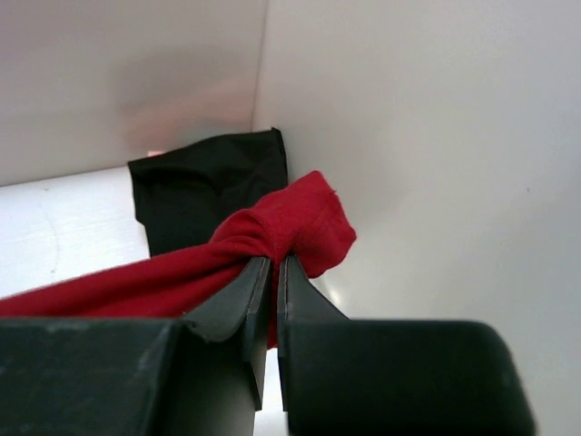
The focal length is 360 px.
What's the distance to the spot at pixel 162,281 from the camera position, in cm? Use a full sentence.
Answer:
The distance between the camera and the spot at pixel 162,281 comes out to 13.8 cm.
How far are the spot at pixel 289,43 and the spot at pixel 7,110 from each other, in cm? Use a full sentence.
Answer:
The actual distance between the spot at pixel 289,43 and the spot at pixel 7,110 is close to 40.0 cm.
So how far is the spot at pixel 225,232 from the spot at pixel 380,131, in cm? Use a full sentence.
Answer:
The distance of the spot at pixel 225,232 from the spot at pixel 380,131 is about 25.4 cm.
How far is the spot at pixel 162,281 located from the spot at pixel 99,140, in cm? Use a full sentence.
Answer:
Going straight from the spot at pixel 162,281 to the spot at pixel 99,140 covers 54.6 cm.
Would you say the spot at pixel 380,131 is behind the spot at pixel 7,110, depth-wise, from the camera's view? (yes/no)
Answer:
no
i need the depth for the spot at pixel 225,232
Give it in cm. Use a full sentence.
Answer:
The estimated depth of the spot at pixel 225,232 from the camera is 14.2 cm.
